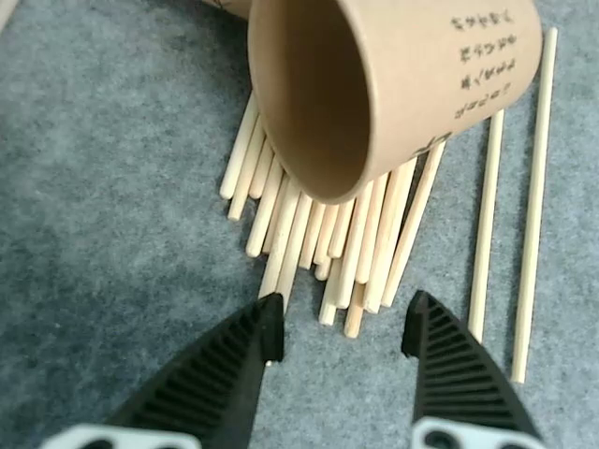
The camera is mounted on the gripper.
Query: Is the spot at [227, 352] out past 2.7 inches from the camera? (yes/no)
Result: Yes
Query: Pick the nearer of the spot at [420, 33] and the spot at [105, 109].
Result: The spot at [420, 33]
Query: 5 inches: is the spot at [572, 153] farther than that from the camera? (yes/no)
Result: Yes
Query: camera to the spot at [18, 350] distance pls
(in inches)
Result: 5.4 inches
Query: Okay, the spot at [112, 344] versus the spot at [346, 218]: which one's closer to the camera?
Result: The spot at [112, 344]
Query: Can you measure the spot at [572, 153] to the spot at [18, 350]? (in inches)
Result: 10.4 inches
